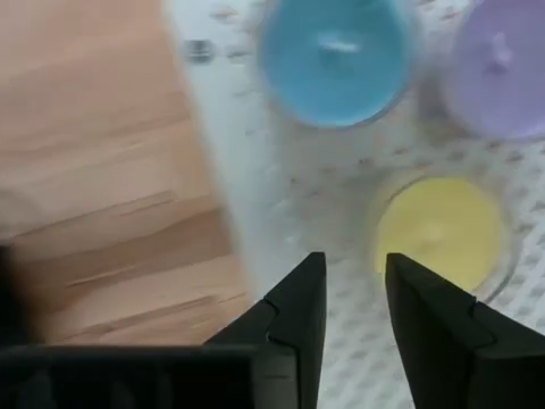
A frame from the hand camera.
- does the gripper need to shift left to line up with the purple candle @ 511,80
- no
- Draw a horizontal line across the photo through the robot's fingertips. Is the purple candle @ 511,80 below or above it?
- In the photo, the purple candle @ 511,80 is above the robot's fingertips.
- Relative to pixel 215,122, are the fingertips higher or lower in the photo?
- In the photo, the fingertips appear lower than pixel 215,122.
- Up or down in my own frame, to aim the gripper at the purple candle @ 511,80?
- It's up in the gripper's frame.
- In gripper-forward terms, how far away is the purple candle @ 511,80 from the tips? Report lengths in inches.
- Something like 1.3 inches.
